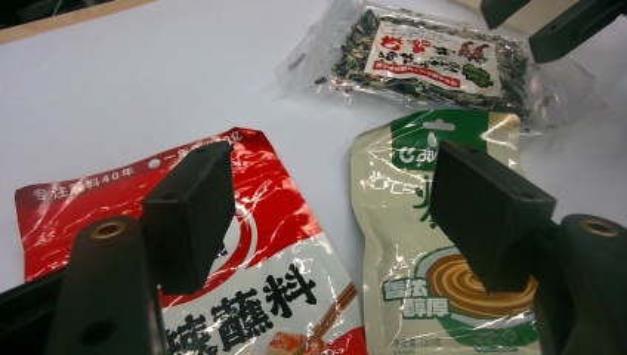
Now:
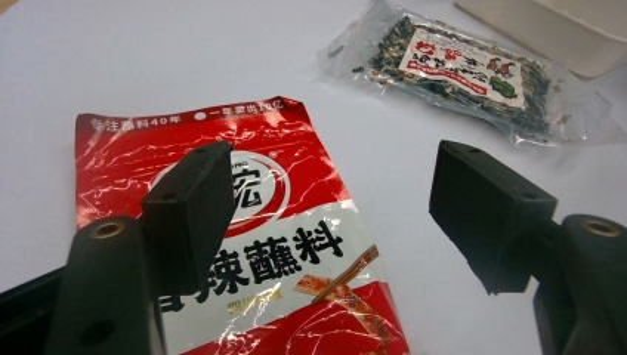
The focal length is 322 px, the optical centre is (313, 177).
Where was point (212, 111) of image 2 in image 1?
[166, 156]
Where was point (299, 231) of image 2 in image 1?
[269, 280]
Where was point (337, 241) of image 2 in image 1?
[310, 286]
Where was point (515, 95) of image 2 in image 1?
[491, 82]
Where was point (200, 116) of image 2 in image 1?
[154, 163]
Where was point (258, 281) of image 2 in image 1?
[226, 348]
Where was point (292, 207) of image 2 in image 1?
[260, 253]
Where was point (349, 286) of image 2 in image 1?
[324, 339]
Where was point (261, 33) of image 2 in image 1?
[216, 53]
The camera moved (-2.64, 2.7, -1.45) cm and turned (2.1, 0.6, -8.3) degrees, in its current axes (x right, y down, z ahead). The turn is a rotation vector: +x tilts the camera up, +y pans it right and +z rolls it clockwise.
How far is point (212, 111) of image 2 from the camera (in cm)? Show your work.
Match in image 1: (166, 156)
Lens distortion: small
With the camera's turn undone = (166, 156) rotated by (-2.1, -0.6, 8.3) degrees = (166, 146)
Disparity in x = 166 - 212 = -46 px
Pixels from centre = 166 - 313 = -147 px
Depth = (focal length × move right - pixels from centre × move ahead) / disparity = (322 × (-2.64) - (-147) × (-1.45)) / (-46) = (-850.08 - 213.15) / (-46) = -1063.23 / (-46) = 23.1 cm
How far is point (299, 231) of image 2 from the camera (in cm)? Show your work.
Match in image 1: (269, 280)
Lens distortion: small
With the camera's turn undone = (269, 280) rotated by (-2.1, -0.6, 8.3) degrees = (250, 285)
Disparity in y = 285 - 231 = 54 px
Pixels from centre = 285 - 177 = 108 px
Depth = (focal length × move down - pixels from centre × move ahead) / disparity = (322 × 2.7 - 108 × (-1.45)) / 54 = (869.4 - (-156.6)) / 54 = 1026 / 54 = 19.0 cm
